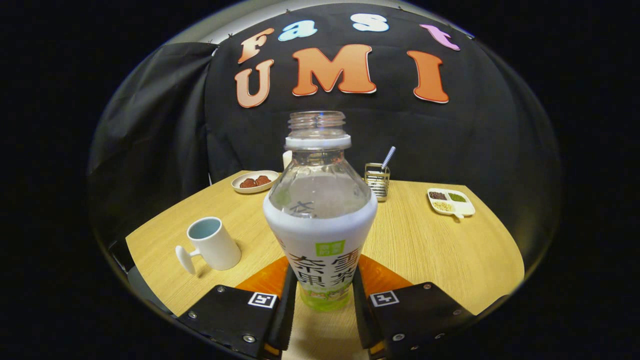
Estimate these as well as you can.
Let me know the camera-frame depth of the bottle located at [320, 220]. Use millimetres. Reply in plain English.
The depth of the bottle located at [320, 220] is 66 millimetres.

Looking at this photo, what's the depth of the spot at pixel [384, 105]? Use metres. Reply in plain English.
In camera coordinates, the spot at pixel [384, 105] has a depth of 0.507 metres.

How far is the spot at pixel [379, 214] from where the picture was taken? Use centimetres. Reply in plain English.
The distance between the lens and the spot at pixel [379, 214] is 39.9 centimetres.

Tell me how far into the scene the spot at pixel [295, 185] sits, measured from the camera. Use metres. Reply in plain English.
The range from the camera to the spot at pixel [295, 185] is 0.073 metres.

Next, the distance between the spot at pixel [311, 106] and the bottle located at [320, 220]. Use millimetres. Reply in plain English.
Straight-line distance, the spot at pixel [311, 106] to the bottle located at [320, 220]: 659 millimetres.

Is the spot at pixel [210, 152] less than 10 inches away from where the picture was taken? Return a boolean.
False

